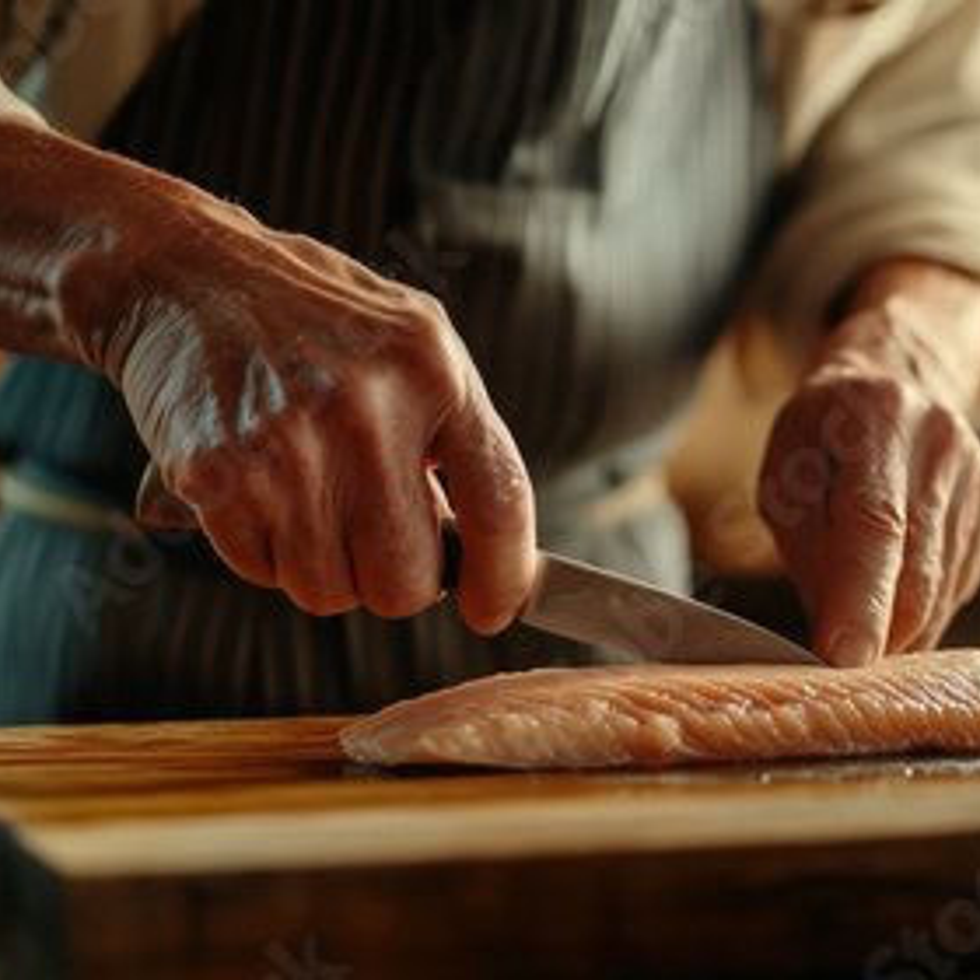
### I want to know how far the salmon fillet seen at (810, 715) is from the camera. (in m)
0.988 meters

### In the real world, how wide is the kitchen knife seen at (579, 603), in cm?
2.6 centimeters

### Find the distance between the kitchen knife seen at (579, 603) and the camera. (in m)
1.020 meters

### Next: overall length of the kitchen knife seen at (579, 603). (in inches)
9.8 inches

